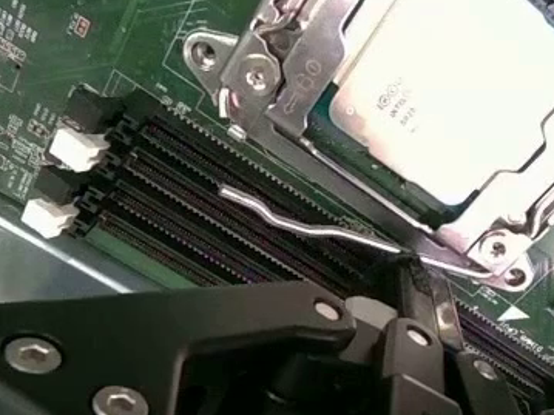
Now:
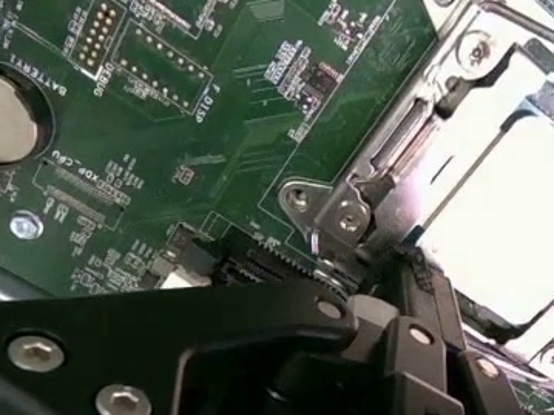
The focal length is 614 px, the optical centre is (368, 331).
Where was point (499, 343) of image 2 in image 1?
[432, 228]
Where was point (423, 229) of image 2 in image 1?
[338, 86]
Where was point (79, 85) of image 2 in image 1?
out of view
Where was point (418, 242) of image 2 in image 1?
[333, 104]
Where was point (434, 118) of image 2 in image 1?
out of view
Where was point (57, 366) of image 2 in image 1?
on the gripper
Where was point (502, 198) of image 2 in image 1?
[423, 48]
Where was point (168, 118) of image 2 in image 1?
out of view
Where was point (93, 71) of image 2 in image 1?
out of view
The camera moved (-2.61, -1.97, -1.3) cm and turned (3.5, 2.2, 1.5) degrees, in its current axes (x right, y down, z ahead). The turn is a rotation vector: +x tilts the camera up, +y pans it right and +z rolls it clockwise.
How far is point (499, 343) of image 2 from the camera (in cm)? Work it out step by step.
Match in image 1: (432, 228)
Lens distortion: small
Corrected for the turn = (432, 228) rotated by (-3.5, -2.2, -1.5) degrees = (406, 265)
Shift in x = 406 - 499 = -93 px
Pixels from centre = 406 - 368 = 38 px
Depth = (focal length * move right - pixels from centre * move ahead) / shift = (614 * (-2.61) - 38 * (-1.3)) / (-93) = (-1602.54 - (-49.4)) / (-93) = -1553.14 / (-93) = 16.7 cm
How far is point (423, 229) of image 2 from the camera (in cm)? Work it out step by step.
Match in image 1: (338, 86)
Lens distortion: small
Corrected for the turn = (338, 86) rotated by (-3.5, -2.2, -1.5) degrees = (309, 129)
Shift in x = 309 - 423 = -114 px
Pixels from centre = 309 - 368 = -59 px
Depth = (focal length * move right - pixels from centre * move ahead) / shift = (614 * (-2.61) - (-59) * (-1.3)) / (-114) = (-1602.54 - 76.7) / (-114) = -1679.24 / (-114) = 14.7 cm
